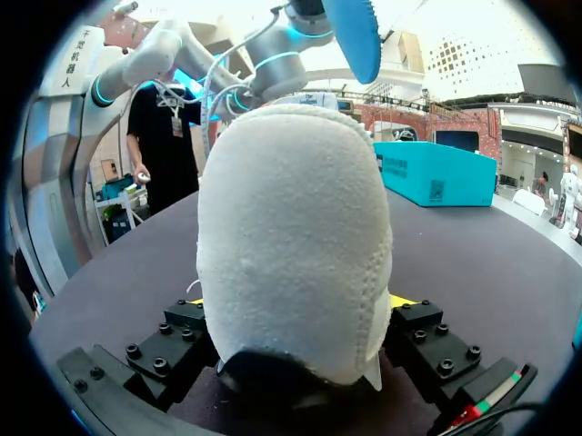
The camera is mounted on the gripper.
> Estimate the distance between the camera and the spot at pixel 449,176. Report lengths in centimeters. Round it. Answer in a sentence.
The spot at pixel 449,176 appears at a camera distance of 33 centimeters.
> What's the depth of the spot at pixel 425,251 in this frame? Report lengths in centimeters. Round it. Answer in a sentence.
Along the camera's viewing axis, the spot at pixel 425,251 is 20 centimeters out.
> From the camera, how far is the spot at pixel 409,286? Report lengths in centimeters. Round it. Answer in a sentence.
The distance from the camera to the spot at pixel 409,286 is 15 centimeters.
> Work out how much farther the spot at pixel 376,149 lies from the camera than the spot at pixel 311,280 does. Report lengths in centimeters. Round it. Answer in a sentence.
Subtracting the depth of the spot at pixel 311,280 from that of the spot at pixel 376,149 gives 53 centimeters.
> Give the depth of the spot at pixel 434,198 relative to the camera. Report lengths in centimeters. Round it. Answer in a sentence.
Measured from the camera, the spot at pixel 434,198 is 35 centimeters away.
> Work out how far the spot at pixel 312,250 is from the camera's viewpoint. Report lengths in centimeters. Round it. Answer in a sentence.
The spot at pixel 312,250 sits 4 centimeters from the camera.
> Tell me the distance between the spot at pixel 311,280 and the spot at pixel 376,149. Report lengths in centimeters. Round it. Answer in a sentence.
As the crow flies, the spot at pixel 311,280 to the spot at pixel 376,149 is 64 centimeters.
